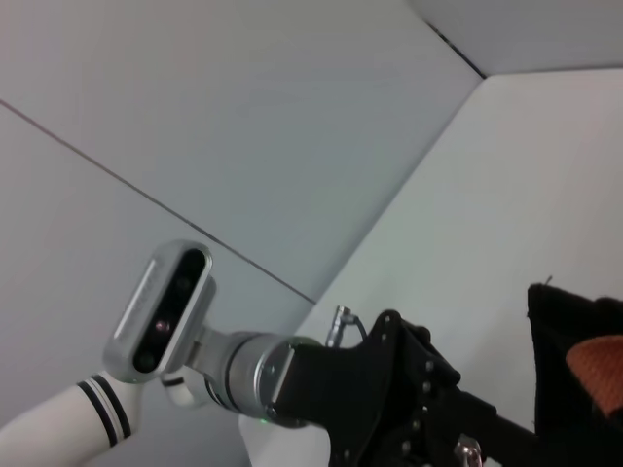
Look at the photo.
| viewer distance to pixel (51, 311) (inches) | 29.3 |
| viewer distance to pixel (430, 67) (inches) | 31.9 |
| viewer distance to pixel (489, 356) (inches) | 20.4 |
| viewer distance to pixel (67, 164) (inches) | 27.9 |
